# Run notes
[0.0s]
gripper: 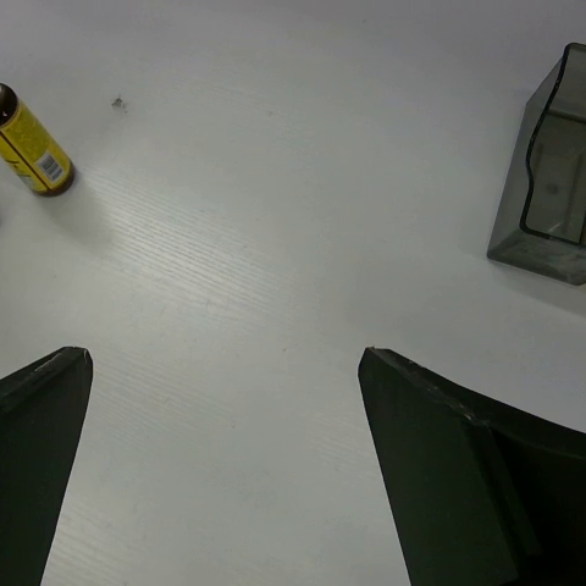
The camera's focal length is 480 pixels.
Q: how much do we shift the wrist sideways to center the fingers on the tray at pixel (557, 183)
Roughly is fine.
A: About 0.27 meters to the right, I think.
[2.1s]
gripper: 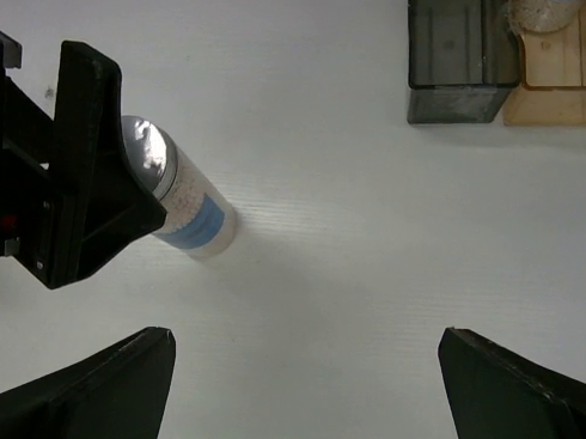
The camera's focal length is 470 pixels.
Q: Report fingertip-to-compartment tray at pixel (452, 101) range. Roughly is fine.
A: 0.29 meters away.
